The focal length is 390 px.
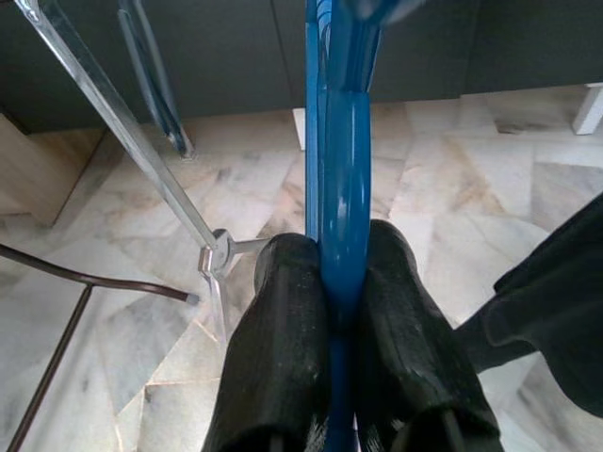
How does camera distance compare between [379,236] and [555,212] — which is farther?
[555,212]

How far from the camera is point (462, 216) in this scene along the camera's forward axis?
915 mm

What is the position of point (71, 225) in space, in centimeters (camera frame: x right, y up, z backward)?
(-68.4, -0.3, -110.7)

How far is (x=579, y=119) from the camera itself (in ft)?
3.215

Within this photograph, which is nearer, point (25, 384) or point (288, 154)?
point (25, 384)

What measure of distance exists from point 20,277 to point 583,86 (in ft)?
5.424

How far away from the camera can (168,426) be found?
2.451ft

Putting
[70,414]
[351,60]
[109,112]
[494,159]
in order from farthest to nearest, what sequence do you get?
[494,159], [70,414], [109,112], [351,60]

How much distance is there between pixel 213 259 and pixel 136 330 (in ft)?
1.431

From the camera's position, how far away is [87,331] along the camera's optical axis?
89.6cm

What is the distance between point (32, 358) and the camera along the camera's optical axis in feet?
2.877

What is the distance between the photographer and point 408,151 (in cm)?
106.4

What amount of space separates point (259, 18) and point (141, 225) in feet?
2.097

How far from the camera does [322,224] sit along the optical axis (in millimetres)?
72

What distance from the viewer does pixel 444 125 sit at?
3.606 ft

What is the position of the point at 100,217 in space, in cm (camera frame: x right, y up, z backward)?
(-59.7, 1.9, -110.7)

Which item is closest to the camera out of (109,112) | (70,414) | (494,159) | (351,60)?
(351,60)

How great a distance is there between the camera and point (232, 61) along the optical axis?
806mm

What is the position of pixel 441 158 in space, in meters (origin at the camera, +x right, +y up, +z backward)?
(0.366, 0.178, -1.028)

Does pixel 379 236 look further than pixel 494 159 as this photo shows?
No

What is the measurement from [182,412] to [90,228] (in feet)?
2.018

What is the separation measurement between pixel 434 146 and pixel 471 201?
0.208 m

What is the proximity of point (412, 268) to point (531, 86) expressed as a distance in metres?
0.912
